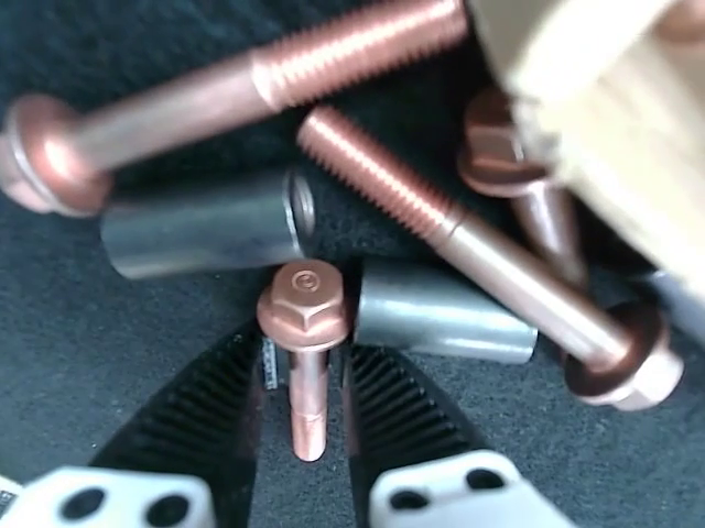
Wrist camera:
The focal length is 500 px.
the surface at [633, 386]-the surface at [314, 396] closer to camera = surface at [633, 386]
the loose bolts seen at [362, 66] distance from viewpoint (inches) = 3.3
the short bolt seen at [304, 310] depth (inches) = 4.0
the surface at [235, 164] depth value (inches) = 4.3
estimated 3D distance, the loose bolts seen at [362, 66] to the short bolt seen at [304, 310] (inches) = 1.9
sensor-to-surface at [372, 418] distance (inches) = 3.7
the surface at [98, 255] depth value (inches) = 4.9
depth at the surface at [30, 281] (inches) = 5.3
